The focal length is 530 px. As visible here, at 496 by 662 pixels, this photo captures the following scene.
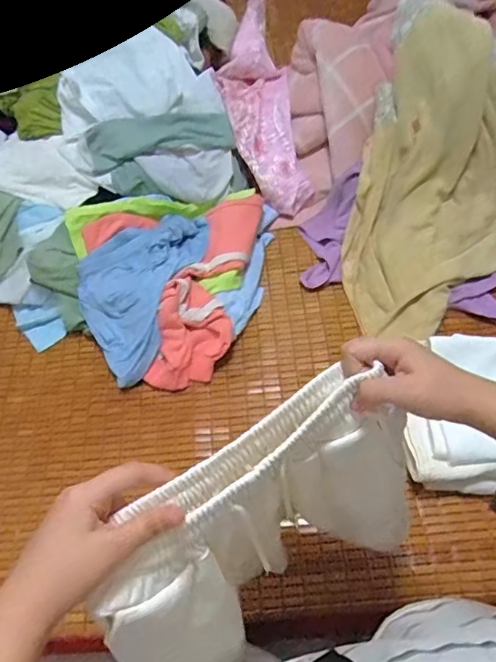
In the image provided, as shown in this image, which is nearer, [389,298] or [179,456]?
[179,456]

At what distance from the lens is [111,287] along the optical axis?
3.332 feet

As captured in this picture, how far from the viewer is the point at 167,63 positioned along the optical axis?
1.103 metres

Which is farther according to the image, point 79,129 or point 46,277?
point 79,129

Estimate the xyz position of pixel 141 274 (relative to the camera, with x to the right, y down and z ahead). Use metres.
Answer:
(-0.207, -0.110, 1.025)

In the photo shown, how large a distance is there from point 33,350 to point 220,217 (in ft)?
1.525

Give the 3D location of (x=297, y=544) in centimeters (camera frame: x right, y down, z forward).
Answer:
(7.3, 31.9, 78.4)

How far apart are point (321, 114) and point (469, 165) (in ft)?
1.093

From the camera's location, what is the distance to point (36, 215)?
3.596 feet

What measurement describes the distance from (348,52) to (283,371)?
2.271 feet

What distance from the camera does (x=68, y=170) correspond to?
1.118 m

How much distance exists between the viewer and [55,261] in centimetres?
103.3

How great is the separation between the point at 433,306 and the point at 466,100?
436mm

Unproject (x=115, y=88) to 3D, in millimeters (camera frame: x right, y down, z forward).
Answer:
(-287, -523, 1150)

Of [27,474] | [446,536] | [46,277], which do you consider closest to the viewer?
[446,536]

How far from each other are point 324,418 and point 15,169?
3.298ft

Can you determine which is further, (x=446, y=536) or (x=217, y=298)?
(x=217, y=298)

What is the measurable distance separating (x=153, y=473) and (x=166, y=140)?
2.963 feet

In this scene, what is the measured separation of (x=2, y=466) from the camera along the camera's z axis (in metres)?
0.929

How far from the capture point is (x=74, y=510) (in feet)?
1.106

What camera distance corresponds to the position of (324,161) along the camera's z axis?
3.863ft

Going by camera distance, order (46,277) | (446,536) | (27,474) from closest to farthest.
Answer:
(446,536) < (27,474) < (46,277)

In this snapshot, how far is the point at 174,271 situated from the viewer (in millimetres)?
1037
